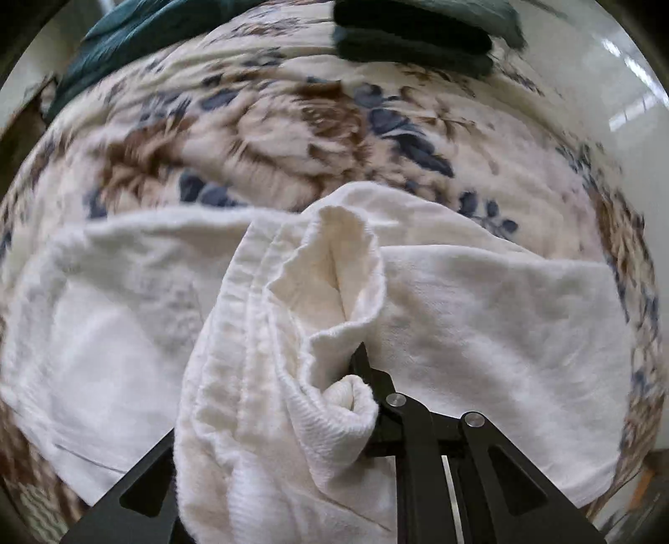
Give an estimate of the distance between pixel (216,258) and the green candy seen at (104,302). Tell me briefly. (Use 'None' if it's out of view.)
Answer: None
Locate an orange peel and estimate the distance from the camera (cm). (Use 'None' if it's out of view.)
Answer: None
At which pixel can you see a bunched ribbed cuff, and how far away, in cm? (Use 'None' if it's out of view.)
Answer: (335,293), 11.4 cm
